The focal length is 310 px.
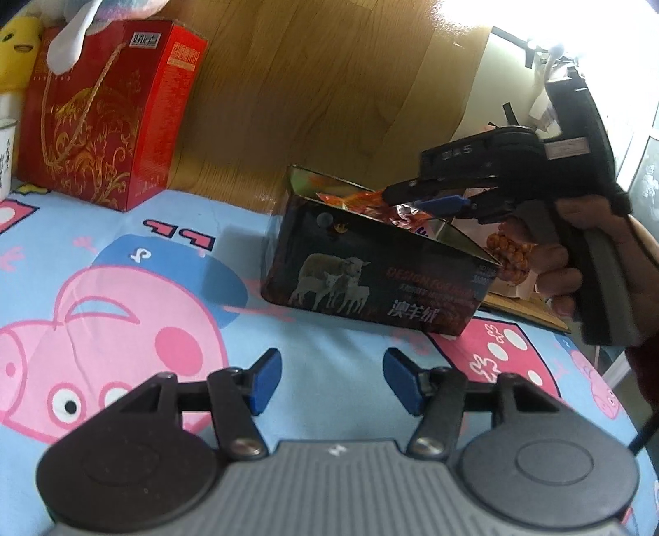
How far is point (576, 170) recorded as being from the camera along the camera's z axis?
0.12 m

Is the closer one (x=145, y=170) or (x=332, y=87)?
(x=145, y=170)

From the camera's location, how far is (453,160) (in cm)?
17.0

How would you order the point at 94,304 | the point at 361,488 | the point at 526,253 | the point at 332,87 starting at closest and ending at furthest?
the point at 361,488
the point at 94,304
the point at 332,87
the point at 526,253

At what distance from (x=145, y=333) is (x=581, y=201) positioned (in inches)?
10.30

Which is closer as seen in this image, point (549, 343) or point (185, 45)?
point (185, 45)

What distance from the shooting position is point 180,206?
304mm

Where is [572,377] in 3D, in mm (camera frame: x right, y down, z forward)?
(321, 128, 311)

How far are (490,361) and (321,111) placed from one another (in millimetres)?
353

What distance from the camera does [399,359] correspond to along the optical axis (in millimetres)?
125

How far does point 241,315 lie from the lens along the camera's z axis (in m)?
0.20

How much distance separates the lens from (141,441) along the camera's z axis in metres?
0.05

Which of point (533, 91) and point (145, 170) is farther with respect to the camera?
point (533, 91)

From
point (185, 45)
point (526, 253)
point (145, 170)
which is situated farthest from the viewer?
point (526, 253)

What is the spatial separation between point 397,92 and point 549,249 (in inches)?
11.72

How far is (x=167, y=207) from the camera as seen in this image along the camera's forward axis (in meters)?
0.29

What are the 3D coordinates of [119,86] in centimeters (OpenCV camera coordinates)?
(-20.3, -18.3, 18.6)

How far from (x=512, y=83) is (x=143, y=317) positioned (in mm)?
577

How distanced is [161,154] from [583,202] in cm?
38.3

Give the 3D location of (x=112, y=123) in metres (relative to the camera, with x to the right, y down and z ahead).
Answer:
(-0.215, -0.153, 0.204)

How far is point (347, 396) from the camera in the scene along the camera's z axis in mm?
176

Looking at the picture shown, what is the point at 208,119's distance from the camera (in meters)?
0.33

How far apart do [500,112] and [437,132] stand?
14.5 cm
